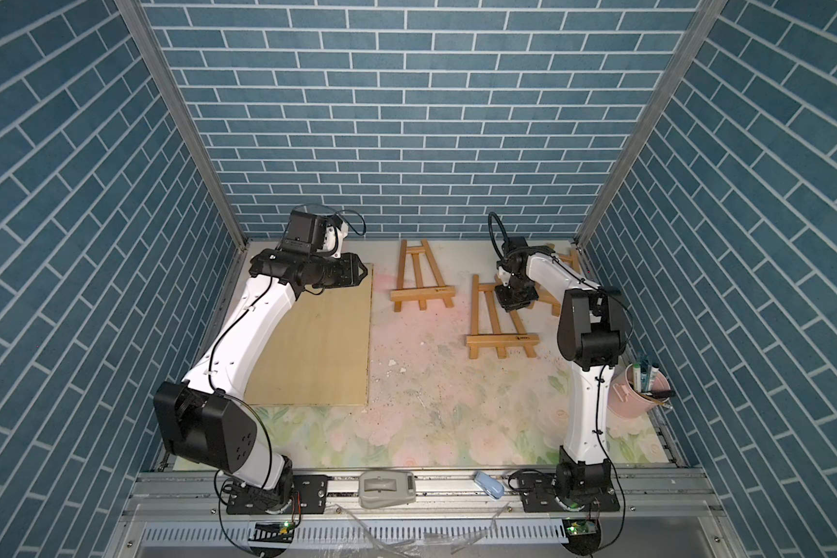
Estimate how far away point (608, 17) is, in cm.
77.0
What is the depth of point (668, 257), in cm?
87.2
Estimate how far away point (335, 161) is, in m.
1.036
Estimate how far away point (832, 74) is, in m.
0.547
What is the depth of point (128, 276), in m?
0.749
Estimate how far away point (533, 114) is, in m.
0.933
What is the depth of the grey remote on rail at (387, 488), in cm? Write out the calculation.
True size ≈ 7.6 cm
Edges: (387, 470), (387, 507)
Apparent size = 507 - 470 = 37 px
Focal length ≈ 360 px
Distance from the camera = focal length * true size / apparent size = 360 * 7.6 / 37 = 73.9 cm
